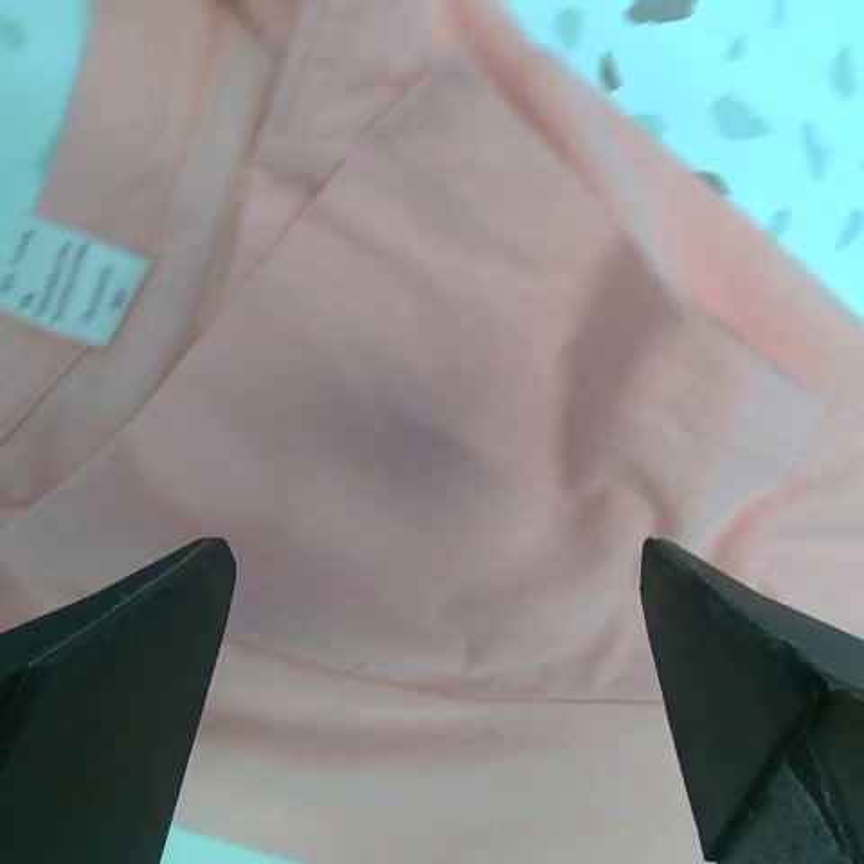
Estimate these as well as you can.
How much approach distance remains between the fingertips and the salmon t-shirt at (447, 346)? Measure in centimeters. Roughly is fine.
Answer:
The salmon t-shirt at (447, 346) is 7 centimeters ahead.
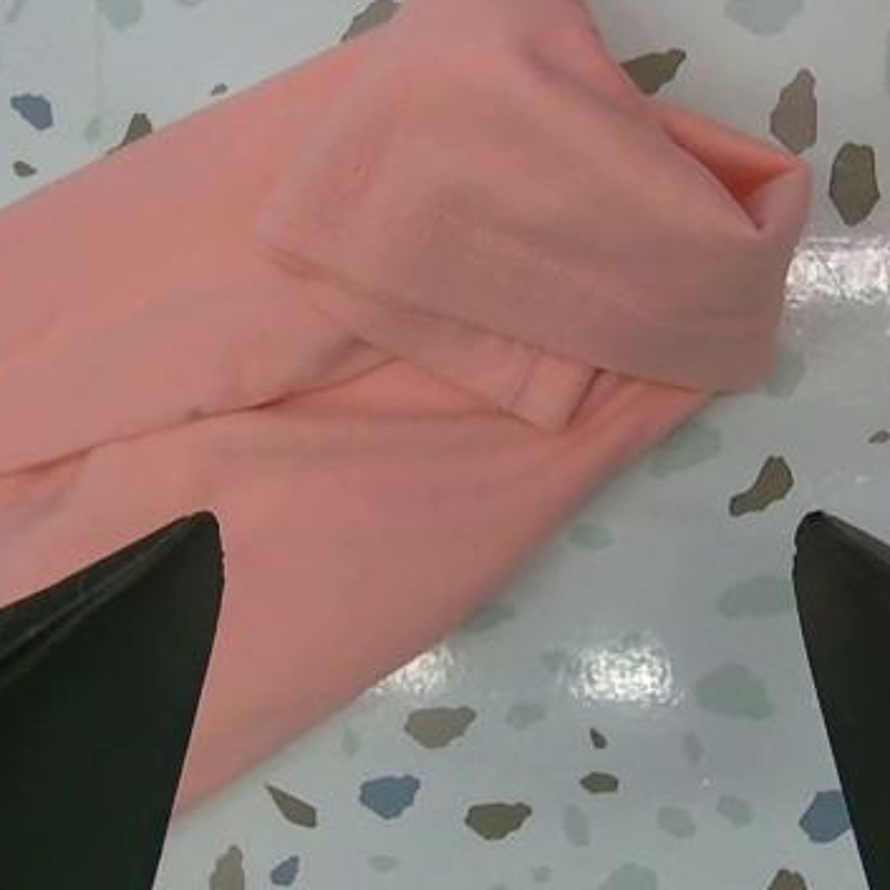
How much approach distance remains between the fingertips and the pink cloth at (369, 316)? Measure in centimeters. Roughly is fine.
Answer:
The pink cloth at (369, 316) is 10 centimeters ahead.
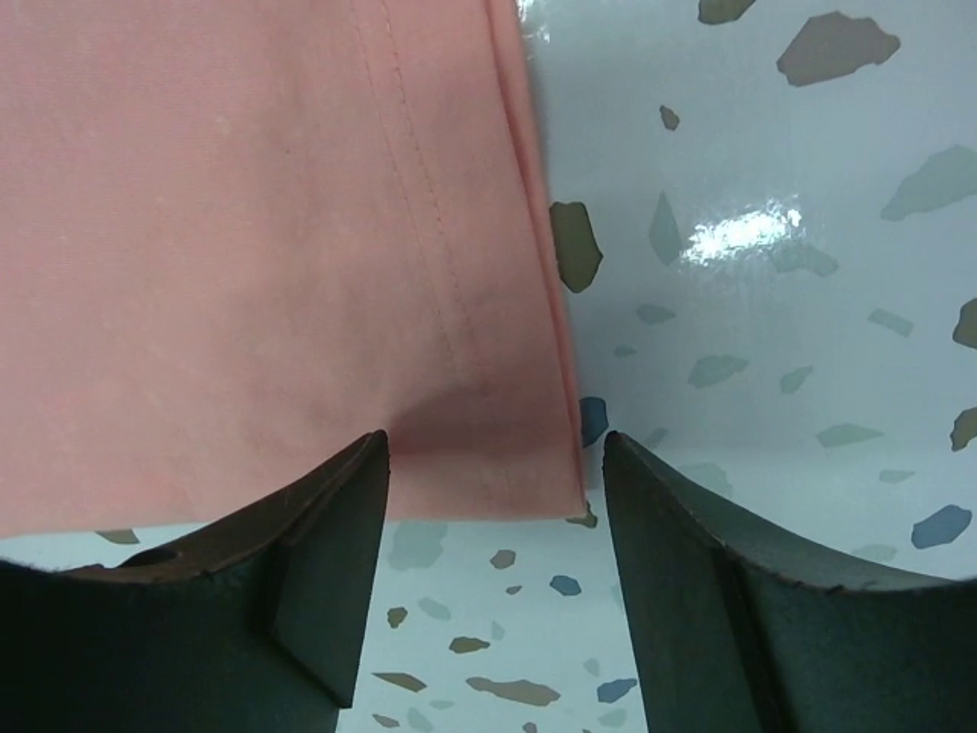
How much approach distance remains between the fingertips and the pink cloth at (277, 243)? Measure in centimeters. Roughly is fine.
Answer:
The pink cloth at (277, 243) is 3 centimeters ahead.
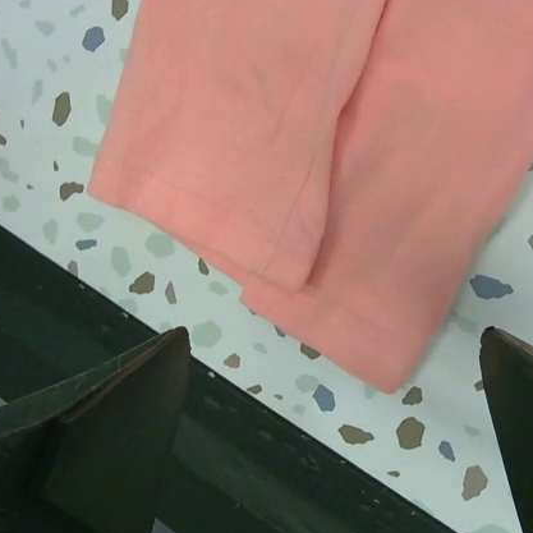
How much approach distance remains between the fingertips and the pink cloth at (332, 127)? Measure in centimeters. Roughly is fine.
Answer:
The pink cloth at (332, 127) is 13 centimeters ahead.
